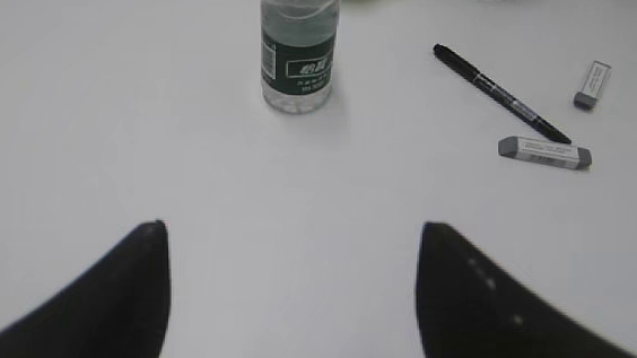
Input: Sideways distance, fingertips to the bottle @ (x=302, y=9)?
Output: 0.011 meters to the right.
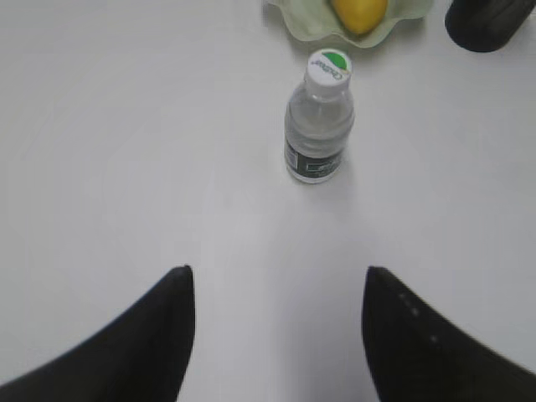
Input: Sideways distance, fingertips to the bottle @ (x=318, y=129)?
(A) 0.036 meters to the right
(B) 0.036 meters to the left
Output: A
